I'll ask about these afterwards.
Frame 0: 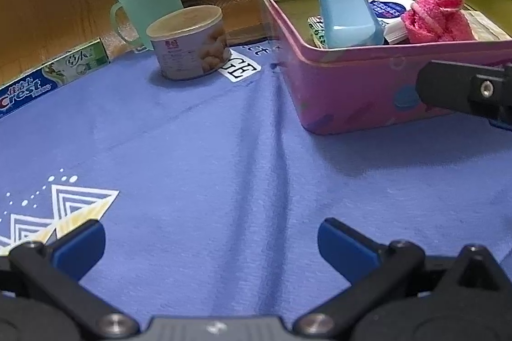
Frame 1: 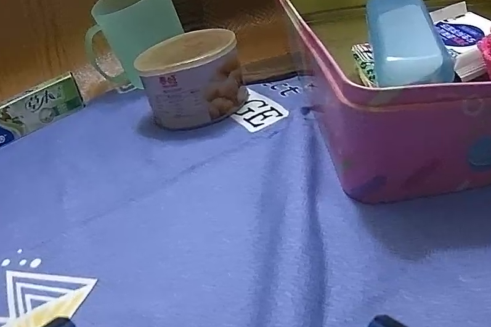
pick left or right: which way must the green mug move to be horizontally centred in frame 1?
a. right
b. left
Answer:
a.
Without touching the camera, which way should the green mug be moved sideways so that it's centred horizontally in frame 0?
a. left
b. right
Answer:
b.
